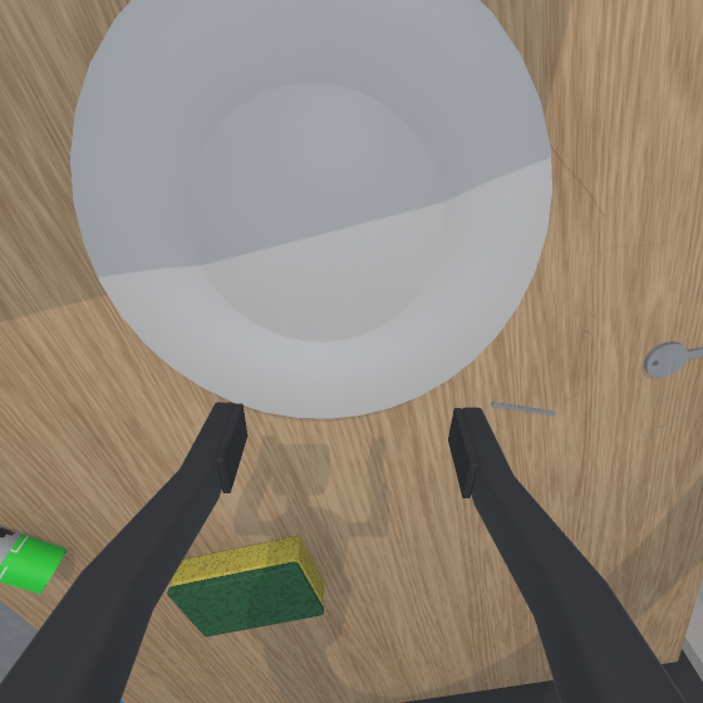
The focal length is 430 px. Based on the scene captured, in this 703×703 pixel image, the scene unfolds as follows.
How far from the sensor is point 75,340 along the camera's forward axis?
0.827 ft

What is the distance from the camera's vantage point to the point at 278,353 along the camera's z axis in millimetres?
252

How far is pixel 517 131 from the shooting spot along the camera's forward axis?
0.190m

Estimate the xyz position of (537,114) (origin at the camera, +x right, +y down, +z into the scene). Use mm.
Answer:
(80, -102, 185)

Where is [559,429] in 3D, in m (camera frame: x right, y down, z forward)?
(0.144, 0.055, 0.300)

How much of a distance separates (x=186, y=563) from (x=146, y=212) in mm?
284

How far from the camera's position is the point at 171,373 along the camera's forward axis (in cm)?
26.6

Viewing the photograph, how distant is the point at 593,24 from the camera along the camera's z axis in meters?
0.183

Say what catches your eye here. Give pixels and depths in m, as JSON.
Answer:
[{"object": "key", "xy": [669, 358], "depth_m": 0.268}, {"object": "sponge", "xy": [249, 586], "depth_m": 0.333}, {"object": "plate", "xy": [311, 192], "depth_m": 0.210}, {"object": "battery", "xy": [28, 560], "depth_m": 0.318}]

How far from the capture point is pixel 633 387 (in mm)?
283

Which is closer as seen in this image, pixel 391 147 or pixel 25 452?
pixel 391 147

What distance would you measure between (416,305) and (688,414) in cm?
21.4

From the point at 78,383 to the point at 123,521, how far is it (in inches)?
5.12

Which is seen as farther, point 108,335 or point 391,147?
point 108,335

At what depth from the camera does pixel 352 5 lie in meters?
0.167

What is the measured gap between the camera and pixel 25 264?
228mm

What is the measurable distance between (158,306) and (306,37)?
14.4 cm

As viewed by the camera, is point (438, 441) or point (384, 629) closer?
point (438, 441)
